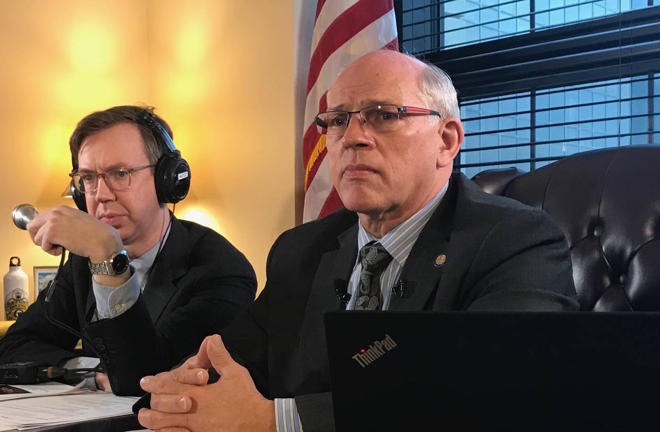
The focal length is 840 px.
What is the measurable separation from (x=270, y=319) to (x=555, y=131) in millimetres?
1608

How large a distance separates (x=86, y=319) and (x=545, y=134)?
1654 mm

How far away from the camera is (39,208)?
3.45 meters

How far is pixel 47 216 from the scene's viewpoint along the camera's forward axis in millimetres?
1764

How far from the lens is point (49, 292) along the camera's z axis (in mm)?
1898

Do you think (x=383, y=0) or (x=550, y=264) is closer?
(x=550, y=264)

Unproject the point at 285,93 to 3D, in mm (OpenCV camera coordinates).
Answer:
(-167, -461, 3186)

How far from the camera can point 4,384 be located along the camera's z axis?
160 centimetres

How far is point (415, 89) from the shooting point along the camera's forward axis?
1.55 m

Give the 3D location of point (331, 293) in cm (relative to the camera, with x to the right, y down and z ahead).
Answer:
(0, 13, 145)

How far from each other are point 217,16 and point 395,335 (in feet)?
10.1

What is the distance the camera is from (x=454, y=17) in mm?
3133

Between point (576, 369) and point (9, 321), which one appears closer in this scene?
point (576, 369)

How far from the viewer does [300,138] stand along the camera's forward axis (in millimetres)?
3154

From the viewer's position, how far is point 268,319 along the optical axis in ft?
5.06

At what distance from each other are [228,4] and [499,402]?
10.1 ft

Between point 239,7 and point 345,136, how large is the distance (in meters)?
2.00

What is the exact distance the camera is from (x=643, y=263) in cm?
130

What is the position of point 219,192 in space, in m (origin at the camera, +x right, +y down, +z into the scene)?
(-0.46, -0.10, 3.48)

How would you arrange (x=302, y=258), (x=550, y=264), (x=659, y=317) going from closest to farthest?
(x=659, y=317), (x=550, y=264), (x=302, y=258)

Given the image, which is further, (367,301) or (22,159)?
(22,159)

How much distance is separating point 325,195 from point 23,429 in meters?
1.76

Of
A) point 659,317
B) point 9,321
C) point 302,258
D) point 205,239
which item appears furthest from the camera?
point 9,321
